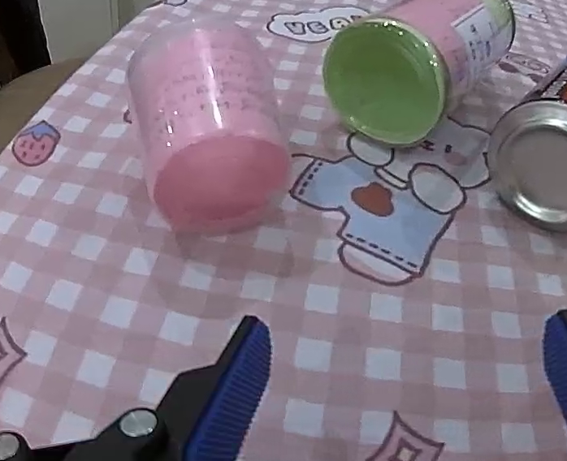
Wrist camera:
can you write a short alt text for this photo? a robot gripper's view of a few containers lying on their sides on a table.
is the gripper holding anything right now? no, nothing's between its fingers
Who's farther from the camera here, the point at (106,37) or the point at (381,190)? point at (106,37)
Along the viewing direction, how far away is the checked tablecloth at (401,350)? Give it in millimetres. Just the number. 169
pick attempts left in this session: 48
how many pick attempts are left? 48 attempts
Tell me how far into the scene the point at (292,87) sits, measured from the camera. Give it in millimetres. Just the number. 282
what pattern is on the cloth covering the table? pink and white checks with cartoon drawings
